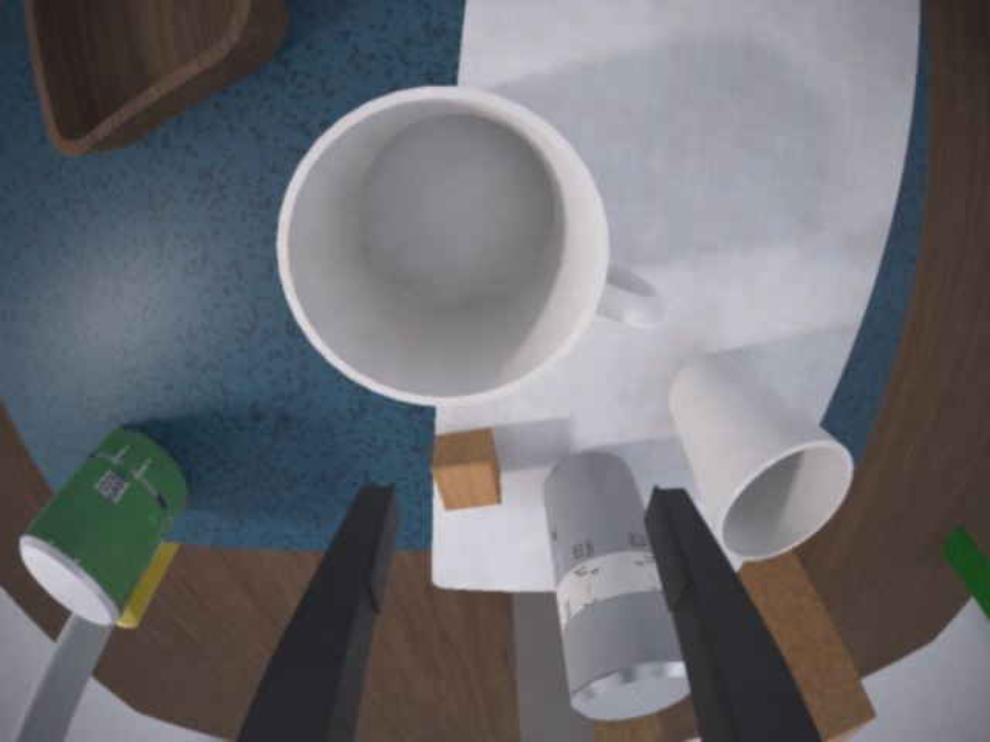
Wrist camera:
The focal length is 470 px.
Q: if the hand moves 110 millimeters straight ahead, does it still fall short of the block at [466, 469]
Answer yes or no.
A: No
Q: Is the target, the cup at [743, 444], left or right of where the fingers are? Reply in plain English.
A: To grasp the cup at [743, 444], the jaws have to slide right.
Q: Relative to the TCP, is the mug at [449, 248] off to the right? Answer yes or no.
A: No
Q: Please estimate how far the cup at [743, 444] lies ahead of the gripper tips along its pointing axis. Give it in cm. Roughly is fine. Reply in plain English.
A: Along where the gripper points, the separation between its tips and the cup at [743, 444] is 4 centimeters.
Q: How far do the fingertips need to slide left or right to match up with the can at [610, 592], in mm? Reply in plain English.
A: The lateral shift required before the jaws line up with the can at [610, 592] is 38 millimeters right.
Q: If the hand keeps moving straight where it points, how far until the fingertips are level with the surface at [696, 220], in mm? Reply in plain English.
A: The forward offset of the surface at [696, 220] from the gripper's fingertips along the gripper's pointing direction is 121 millimeters.
